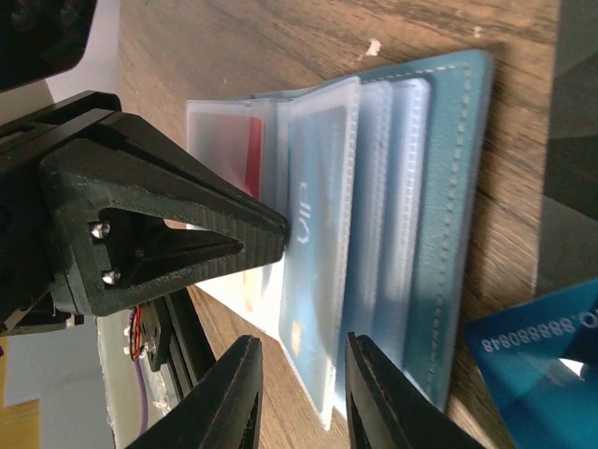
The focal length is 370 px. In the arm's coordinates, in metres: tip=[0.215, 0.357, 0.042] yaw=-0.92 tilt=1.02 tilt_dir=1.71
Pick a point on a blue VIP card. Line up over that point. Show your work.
Blue VIP card: at (534, 350)
Spot straight below the gripper: (331, 349)
Offset right in the picture ~ 0.043 m
Offset up in the picture ~ 0.009 m
Picture right, in the arm's axes = (cos(yaw), sin(yaw)) = (cos(-0.92), sin(-0.92)) = (0.606, -0.796)
Picture up, in the arm's axes = (-sin(yaw), cos(yaw)) = (0.796, 0.606)
Move = offset right * picture right + offset up * picture up = 0.043 * (0.606, -0.796) + 0.009 * (0.796, 0.606) = (0.033, -0.029) m
New position = tip + move = (0.215, 0.357) + (0.033, -0.029) = (0.248, 0.328) m
Distance to move = sqrt(0.033**2 + (-0.029)**2) = 0.044 m
Lined up to begin with (within 0.02 m)? 0.044 >= 0.02, so no
